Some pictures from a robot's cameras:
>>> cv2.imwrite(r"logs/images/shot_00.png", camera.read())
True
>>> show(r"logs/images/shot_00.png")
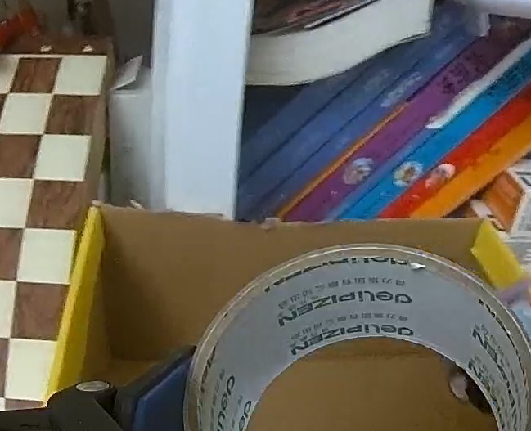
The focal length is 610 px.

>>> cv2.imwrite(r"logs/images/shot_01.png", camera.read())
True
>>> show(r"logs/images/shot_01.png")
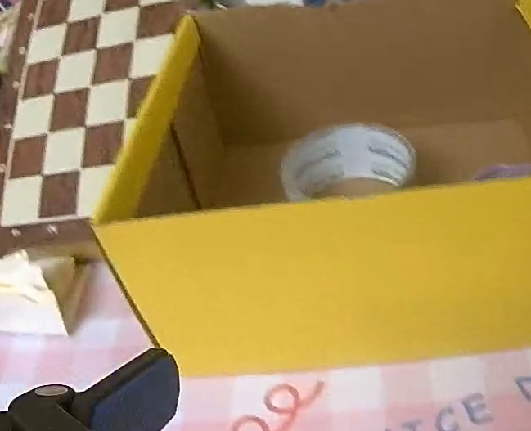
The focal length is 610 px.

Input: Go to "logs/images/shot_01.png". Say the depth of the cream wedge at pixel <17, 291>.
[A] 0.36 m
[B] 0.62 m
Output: A
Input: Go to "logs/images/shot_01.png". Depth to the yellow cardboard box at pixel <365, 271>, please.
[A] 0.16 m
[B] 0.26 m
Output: B
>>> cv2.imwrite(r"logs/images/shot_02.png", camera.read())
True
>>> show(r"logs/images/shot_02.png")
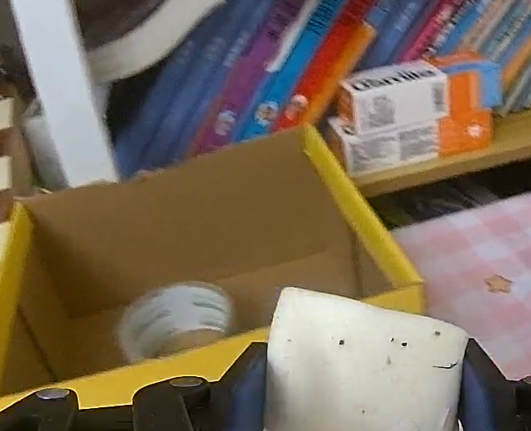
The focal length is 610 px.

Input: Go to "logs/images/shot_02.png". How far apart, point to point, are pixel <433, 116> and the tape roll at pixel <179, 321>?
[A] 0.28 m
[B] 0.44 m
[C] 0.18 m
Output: A
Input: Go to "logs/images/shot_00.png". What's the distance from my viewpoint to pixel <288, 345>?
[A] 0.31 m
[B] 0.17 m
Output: B
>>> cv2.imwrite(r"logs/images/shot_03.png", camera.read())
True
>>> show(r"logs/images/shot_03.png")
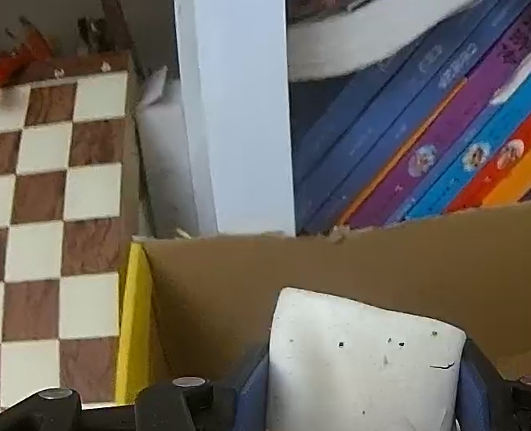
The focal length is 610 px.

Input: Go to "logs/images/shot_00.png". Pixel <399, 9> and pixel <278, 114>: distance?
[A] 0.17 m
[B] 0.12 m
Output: B
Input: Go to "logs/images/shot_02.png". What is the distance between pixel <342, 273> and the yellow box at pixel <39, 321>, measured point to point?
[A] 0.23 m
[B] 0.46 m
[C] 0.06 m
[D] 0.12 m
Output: A
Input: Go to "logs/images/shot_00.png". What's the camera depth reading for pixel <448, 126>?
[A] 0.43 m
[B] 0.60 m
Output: A
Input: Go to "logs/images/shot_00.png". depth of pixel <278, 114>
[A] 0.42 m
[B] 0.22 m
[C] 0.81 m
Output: A
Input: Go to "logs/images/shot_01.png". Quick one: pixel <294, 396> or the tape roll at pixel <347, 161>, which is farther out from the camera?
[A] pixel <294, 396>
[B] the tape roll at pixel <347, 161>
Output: B
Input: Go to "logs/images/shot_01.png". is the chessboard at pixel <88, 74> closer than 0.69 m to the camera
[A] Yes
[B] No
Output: A
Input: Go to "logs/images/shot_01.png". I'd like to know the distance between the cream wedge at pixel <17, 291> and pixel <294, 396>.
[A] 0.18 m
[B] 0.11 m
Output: A
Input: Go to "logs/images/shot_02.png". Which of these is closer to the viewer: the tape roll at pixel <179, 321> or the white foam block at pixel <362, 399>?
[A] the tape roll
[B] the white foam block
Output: B
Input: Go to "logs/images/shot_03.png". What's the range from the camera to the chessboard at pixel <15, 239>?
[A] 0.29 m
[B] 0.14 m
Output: A
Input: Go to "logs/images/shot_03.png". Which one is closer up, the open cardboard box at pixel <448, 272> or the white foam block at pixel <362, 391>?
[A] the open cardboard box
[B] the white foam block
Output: B
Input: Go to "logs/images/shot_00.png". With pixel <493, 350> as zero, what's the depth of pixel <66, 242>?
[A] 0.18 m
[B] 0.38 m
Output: A
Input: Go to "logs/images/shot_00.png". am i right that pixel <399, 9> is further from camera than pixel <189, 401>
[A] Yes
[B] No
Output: A
